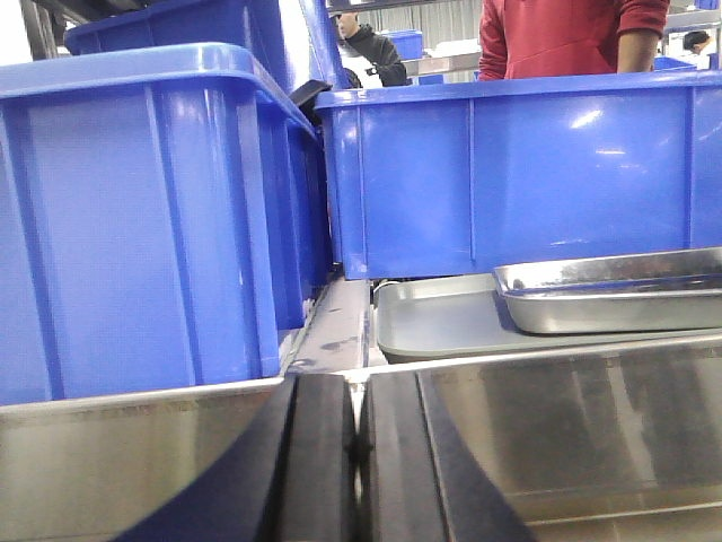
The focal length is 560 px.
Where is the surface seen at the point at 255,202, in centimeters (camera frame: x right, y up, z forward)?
(-4.7, 2.2, 28.4)

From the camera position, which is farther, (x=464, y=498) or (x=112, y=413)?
(x=112, y=413)

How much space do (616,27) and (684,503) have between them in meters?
1.115

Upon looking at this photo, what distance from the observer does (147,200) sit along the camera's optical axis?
26.0 cm

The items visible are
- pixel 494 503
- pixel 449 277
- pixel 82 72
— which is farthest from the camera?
pixel 449 277

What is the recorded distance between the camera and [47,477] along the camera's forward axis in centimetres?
25.8

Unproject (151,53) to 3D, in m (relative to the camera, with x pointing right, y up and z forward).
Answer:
(-0.085, 0.084, 0.245)

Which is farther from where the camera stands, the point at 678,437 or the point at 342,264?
the point at 342,264

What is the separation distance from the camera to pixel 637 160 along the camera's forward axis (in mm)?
515

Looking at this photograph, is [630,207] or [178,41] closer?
[630,207]

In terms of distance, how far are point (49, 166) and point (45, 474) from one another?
5.57 inches

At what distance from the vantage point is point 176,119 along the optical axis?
0.255m

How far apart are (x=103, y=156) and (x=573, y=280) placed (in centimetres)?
39.4

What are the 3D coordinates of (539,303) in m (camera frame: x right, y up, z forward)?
(0.118, -0.035, 0.344)

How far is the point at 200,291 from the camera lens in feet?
0.877

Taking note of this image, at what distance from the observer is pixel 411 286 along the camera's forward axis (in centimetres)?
51.2

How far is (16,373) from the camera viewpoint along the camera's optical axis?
0.884ft

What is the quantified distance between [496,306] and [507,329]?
6.3cm

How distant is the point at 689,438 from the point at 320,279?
333 mm

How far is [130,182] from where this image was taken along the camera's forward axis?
25.9 cm

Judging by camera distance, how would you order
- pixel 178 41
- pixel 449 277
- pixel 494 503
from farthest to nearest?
pixel 178 41
pixel 449 277
pixel 494 503

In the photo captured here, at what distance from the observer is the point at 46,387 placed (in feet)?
0.881

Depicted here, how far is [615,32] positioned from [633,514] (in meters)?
1.134
